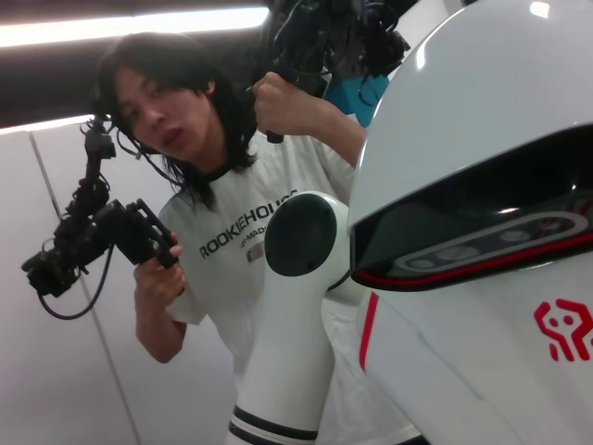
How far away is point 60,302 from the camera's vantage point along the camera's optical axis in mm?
1329

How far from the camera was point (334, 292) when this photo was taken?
462 millimetres

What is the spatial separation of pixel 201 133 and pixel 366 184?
0.677 meters

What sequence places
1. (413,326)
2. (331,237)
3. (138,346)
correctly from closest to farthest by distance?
(413,326) → (331,237) → (138,346)

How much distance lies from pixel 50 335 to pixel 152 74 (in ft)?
2.400

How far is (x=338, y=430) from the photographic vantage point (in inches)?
41.24

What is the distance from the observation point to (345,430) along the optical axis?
1055 mm

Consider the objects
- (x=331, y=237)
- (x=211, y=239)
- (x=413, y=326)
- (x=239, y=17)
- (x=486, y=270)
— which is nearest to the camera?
(x=486, y=270)

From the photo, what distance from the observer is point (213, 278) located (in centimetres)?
102.1

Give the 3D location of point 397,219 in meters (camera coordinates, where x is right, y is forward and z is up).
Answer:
(0.047, 0.248, 0.003)

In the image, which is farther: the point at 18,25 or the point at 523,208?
the point at 18,25

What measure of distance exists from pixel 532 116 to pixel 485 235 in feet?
0.158

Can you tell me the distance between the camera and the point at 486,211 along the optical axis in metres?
0.213

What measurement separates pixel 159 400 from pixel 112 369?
0.462 feet

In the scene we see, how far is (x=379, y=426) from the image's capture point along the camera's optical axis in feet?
3.535

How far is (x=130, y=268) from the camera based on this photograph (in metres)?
1.441

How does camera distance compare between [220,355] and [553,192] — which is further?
[220,355]

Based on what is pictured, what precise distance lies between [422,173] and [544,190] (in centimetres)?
5.2

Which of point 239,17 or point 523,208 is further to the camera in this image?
point 239,17

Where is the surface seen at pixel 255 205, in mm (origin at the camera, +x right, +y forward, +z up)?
(-62, 989, 35)

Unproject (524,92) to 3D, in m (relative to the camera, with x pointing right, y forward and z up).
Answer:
(0.083, 0.201, 0.047)

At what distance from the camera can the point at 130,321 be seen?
4.606 ft
